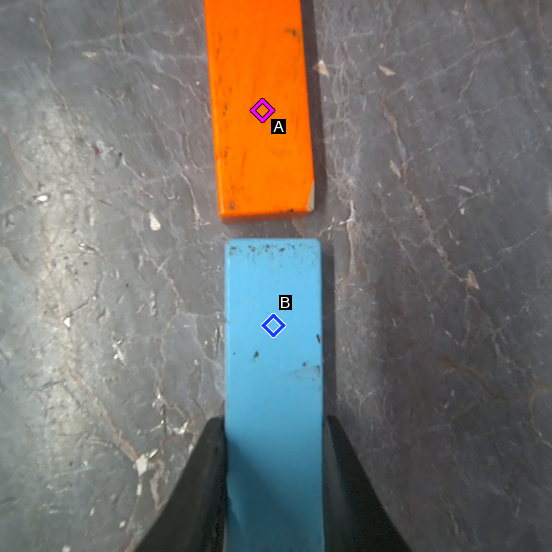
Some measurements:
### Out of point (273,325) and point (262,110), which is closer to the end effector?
point (273,325)

